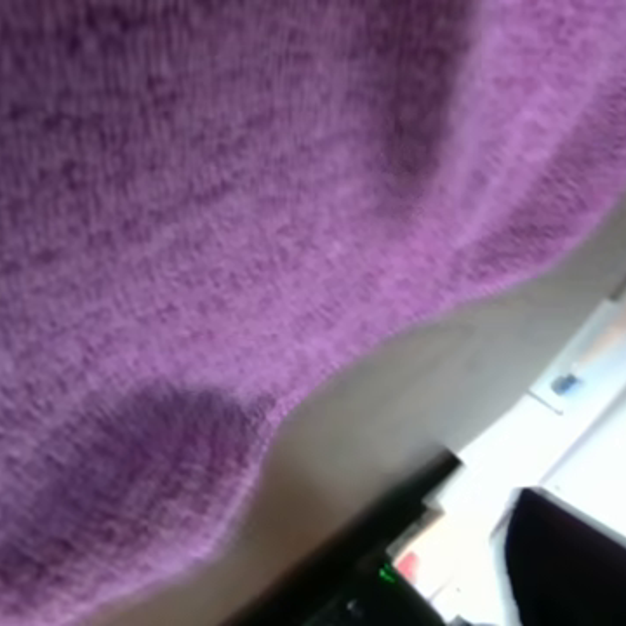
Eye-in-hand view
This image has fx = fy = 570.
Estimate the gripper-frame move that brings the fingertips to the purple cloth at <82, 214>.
21 mm left; 53 mm up; 4 mm back.
